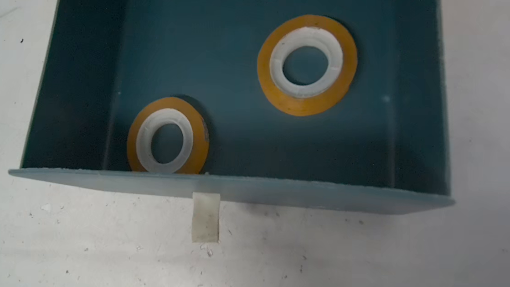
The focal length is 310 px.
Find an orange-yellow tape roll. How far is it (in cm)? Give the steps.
Pixel: (309, 30)
Edges: (285, 112), (326, 17)
Size in pixels = √((326 - 285)² + (112 - 17)²) = 103 px
Actual size ≈ 5.6 cm
Distance from the camera = focal length · actual size / size in pixels = 310 · 5.6 / 103 = 16.9 cm
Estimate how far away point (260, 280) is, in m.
0.165
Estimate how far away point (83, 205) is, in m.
0.211
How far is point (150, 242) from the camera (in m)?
0.190
